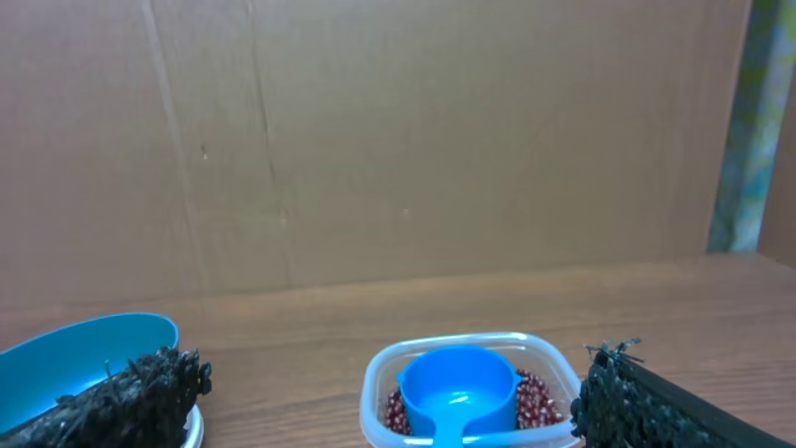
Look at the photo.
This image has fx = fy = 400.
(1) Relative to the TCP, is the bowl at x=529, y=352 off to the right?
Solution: yes
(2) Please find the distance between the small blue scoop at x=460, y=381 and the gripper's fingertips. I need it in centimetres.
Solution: Distance is 27.5 centimetres.
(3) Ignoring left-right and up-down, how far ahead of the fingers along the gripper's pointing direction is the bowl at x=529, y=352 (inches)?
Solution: About 7.6 inches.
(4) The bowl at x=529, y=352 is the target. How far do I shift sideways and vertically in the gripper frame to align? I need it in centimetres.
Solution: You'd move 11.3 centimetres right and 17.1 centimetres down.
